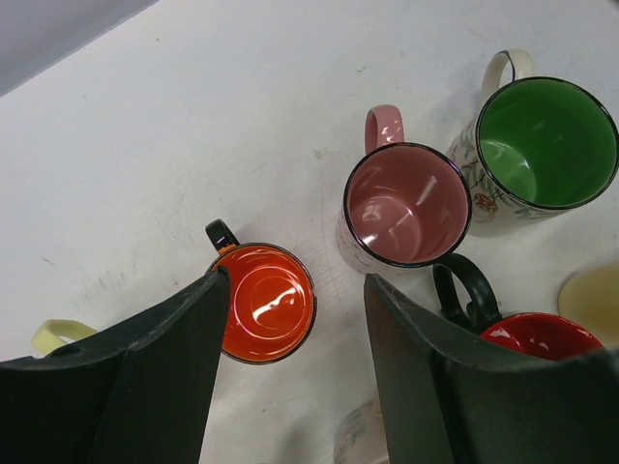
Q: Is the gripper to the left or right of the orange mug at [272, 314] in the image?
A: right
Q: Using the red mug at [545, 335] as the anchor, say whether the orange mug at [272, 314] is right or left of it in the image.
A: left
